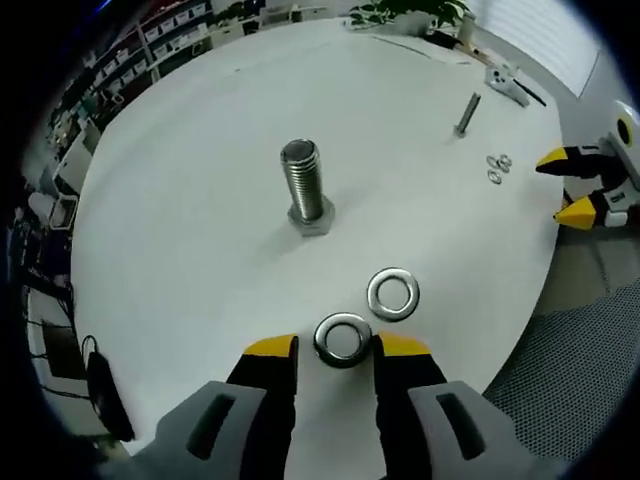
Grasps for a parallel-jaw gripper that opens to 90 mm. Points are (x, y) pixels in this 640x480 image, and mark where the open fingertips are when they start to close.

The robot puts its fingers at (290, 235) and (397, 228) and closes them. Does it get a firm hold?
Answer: No

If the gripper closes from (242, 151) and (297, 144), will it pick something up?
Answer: No

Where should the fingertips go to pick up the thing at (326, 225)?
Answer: [[273, 189], [343, 185]]

